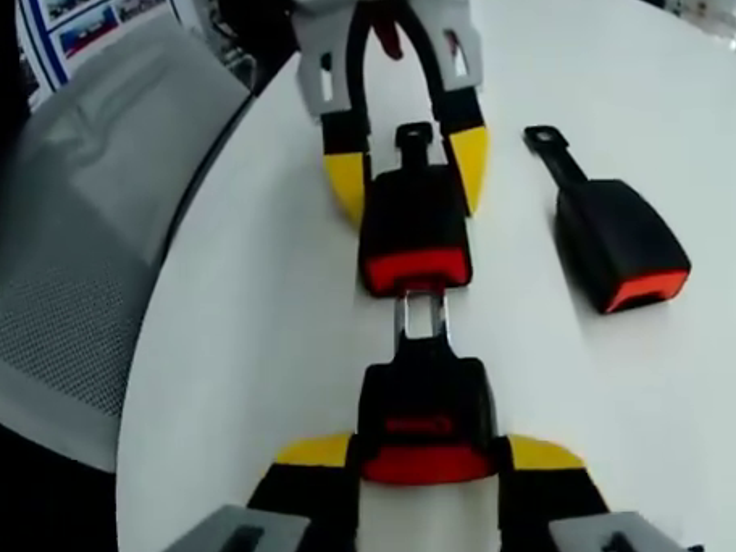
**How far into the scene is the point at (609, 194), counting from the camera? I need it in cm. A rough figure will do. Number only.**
14

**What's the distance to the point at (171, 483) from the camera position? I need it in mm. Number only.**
134

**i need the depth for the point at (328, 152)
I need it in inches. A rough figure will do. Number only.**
6

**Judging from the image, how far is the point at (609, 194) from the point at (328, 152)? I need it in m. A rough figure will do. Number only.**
0.14

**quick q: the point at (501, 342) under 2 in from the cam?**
No.

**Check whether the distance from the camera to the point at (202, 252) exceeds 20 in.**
No.

